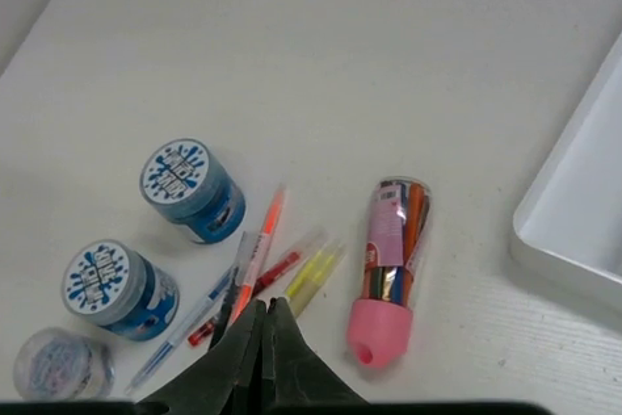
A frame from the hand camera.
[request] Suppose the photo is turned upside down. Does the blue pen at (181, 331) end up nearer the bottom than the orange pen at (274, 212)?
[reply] no
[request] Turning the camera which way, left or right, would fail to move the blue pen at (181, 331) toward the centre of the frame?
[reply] right
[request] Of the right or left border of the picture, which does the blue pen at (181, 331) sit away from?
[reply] right
